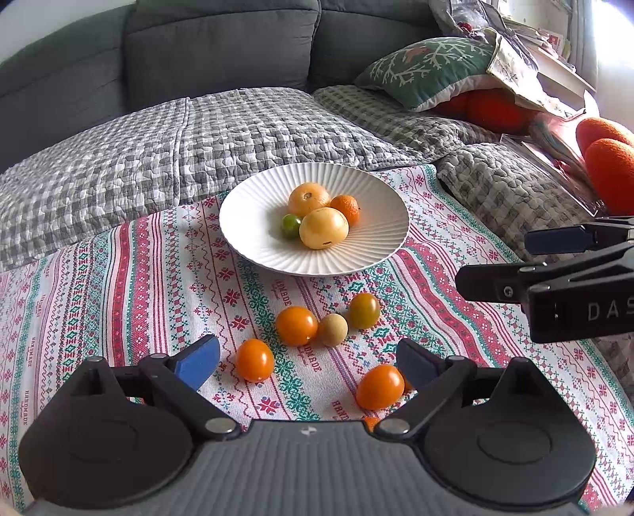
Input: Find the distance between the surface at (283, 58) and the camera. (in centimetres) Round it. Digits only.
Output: 69
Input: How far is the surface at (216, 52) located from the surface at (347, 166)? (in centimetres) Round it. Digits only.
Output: 61
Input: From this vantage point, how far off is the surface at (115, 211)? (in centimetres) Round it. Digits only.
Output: 34
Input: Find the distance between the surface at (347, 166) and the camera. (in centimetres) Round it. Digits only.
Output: 38
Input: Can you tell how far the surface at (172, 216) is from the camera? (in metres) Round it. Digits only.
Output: 0.35
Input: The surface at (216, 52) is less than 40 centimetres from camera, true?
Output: no
